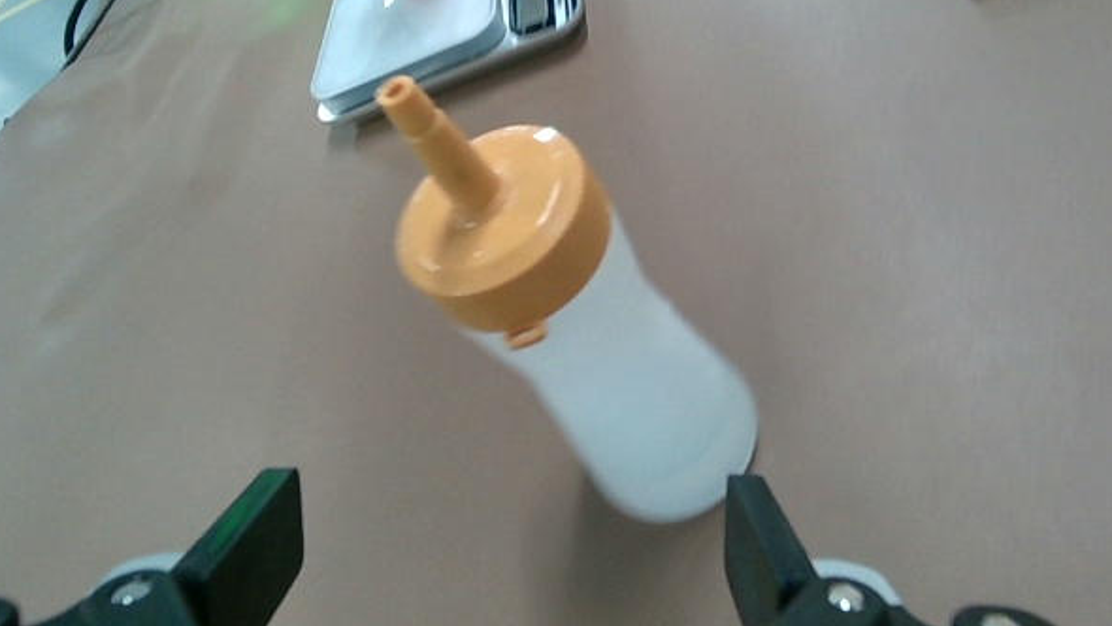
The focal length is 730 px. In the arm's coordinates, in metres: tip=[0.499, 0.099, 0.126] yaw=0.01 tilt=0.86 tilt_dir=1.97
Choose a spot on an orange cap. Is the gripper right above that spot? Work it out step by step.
Orange cap: at (502, 234)
Going straight down, the gripper lands at: (686, 596)
Gap right in the image ~ 0.009 m, after correcting for the viewing angle (in raw pixels, the point is left of the landing spot)
Gap up in the image ~ 0.048 m
Image right, in the arm's axes = (cos(yaw), sin(yaw)) = (cos(0.01), sin(0.01)) = (1.000, 0.010)
Image up, in the arm's axes = (-sin(yaw), cos(yaw)) = (-0.010, 1.000)
Move = gap right * image right + gap up * image up = 0.009 * (1.000, 0.010) + 0.048 * (-0.010, 1.000) = (0.009, 0.048) m
Target = tip + move = (0.499, 0.099) + (0.009, 0.048) = (0.508, 0.147) m
Length of the move = sqrt(0.009**2 + 0.048**2) = 0.049 m
Lined up (within 0.02 m)? 0.049 >= 0.02, so no
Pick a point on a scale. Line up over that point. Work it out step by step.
Scale: at (511, 4)
Going straight down, the gripper lands at: (686, 596)
Gap right in the image ~ -0.074 m
Gap up in the image ~ 0.369 m
Image right, in the arm's axes = (cos(yaw), sin(yaw)) = (cos(0.01), sin(0.01)) = (1.000, 0.010)
Image up, in the arm's axes = (-sin(yaw), cos(yaw)) = (-0.010, 1.000)
Move = gap right * image right + gap up * image up = -0.074 * (1.000, 0.010) + 0.369 * (-0.010, 1.000) = (-0.078, 0.368) m
Target = tip + move = (0.499, 0.099) + (-0.078, 0.368) = (0.421, 0.467) m
Length of the move = sqrt((-0.078)**2 + 0.368**2) = 0.376 m
Lined up before the move (within 0.02 m)? 0.376 >= 0.02, so no
